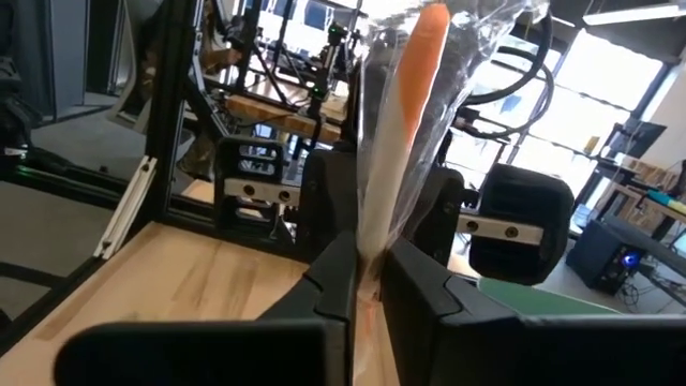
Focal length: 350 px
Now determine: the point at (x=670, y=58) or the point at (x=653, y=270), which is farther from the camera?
point at (x=670, y=58)

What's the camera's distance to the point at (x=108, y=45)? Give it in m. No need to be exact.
3.1

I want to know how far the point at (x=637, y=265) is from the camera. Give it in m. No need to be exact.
2.8

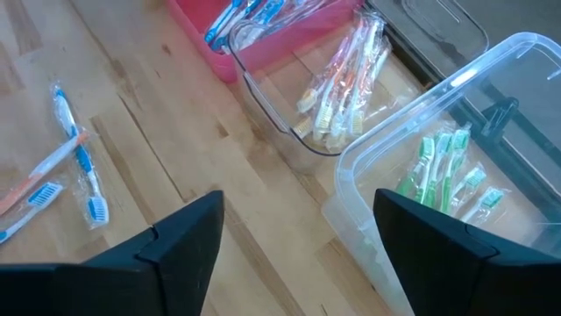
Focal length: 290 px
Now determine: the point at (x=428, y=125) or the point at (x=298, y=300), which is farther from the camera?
point at (x=428, y=125)

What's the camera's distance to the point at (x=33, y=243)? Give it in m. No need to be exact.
0.3

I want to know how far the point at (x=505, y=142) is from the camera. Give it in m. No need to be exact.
0.4

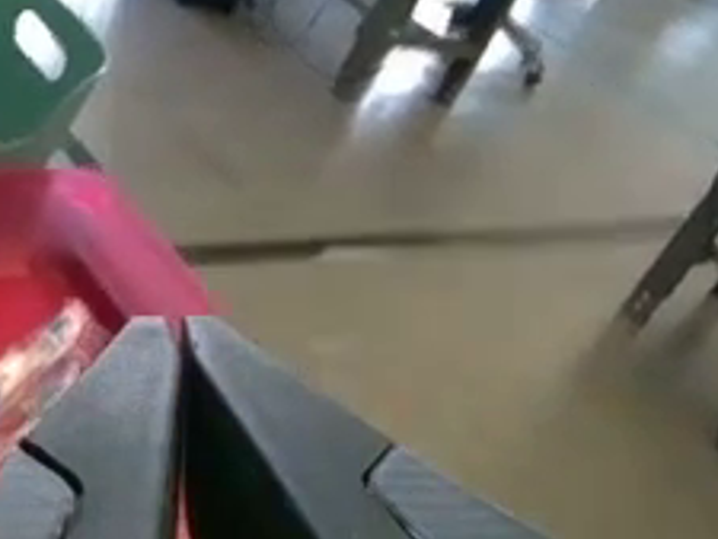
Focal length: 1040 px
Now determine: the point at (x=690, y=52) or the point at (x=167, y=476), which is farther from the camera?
point at (x=690, y=52)

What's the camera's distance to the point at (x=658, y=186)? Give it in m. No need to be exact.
4.2

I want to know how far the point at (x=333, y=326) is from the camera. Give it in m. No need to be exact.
2.4

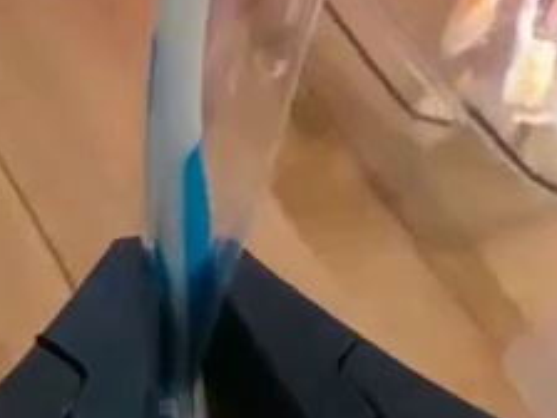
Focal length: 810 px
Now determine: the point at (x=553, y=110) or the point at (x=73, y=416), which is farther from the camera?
point at (x=553, y=110)

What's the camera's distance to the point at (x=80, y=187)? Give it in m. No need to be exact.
0.3

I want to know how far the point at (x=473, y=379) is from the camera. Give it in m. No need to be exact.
0.3

